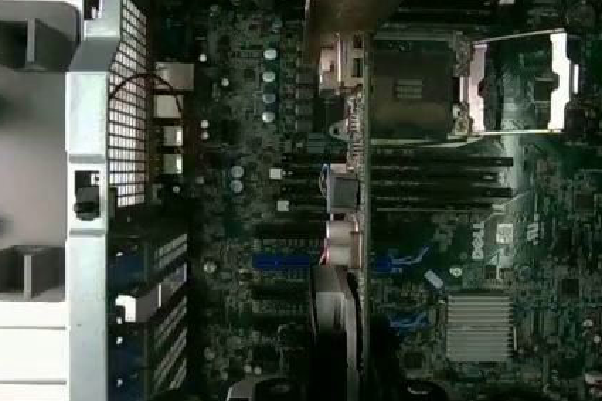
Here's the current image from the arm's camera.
Looking at the open CPU socket at x=465, y=85 and the gpu at x=337, y=333, the camera sits closer to the gpu.
From the viewpoint of this photo, the finned heatsink at x=479, y=326 is 15 inches away.
